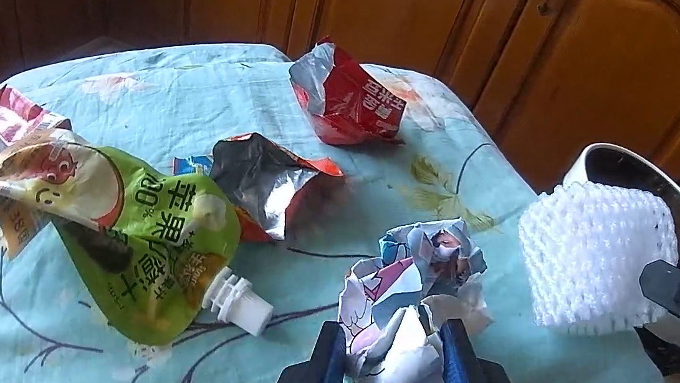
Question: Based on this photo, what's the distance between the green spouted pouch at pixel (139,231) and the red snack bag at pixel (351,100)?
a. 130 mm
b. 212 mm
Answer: a.

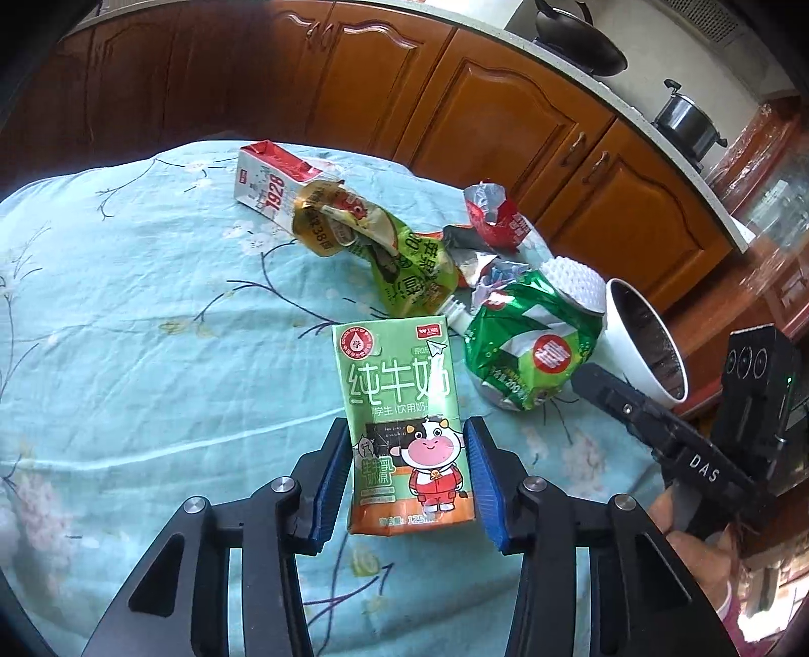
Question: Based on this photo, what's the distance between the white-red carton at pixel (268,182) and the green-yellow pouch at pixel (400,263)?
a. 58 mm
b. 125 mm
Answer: b.

